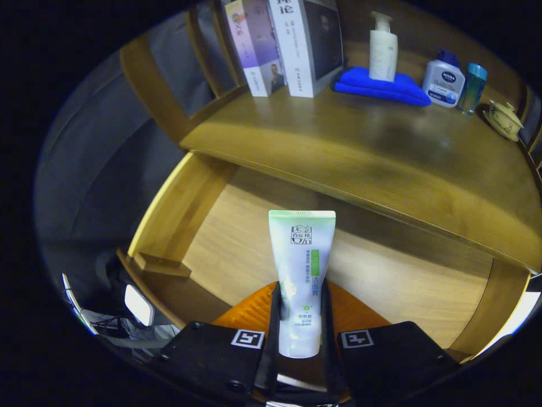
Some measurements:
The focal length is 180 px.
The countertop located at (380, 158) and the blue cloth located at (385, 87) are 144 millimeters apart.
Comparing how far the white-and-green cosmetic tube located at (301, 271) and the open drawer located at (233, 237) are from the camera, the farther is the open drawer.
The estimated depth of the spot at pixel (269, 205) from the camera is 273 millimeters.
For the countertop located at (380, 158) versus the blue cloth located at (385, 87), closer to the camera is the countertop.
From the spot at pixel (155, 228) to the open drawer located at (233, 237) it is 116 millimeters.
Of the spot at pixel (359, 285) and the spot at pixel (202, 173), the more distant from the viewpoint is the spot at pixel (202, 173).
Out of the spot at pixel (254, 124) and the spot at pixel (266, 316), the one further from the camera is the spot at pixel (254, 124).
